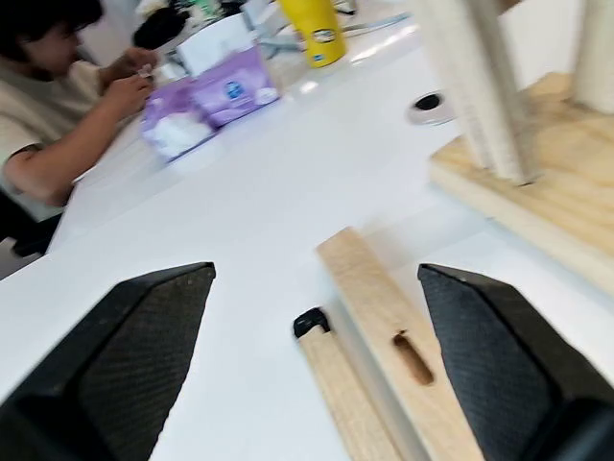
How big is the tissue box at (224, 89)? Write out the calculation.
Physical size ~ 11.6 cm
Opposite edges: (197, 103), (266, 70)
Apparent size = sqrt((266 - 197)**2 + (103 - 70)**2) = 76 px
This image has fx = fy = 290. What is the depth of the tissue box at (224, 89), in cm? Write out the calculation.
Depth = focal length * physical size / apparent size = 290 * 11.6 / 76 = 44.3 cm
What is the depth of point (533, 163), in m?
0.176
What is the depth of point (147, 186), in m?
0.451
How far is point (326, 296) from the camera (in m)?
0.218
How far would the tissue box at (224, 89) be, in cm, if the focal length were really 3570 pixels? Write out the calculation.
Depth = focal length * physical size / apparent size = 3570 * 11.6 / 76 = 544.9 cm
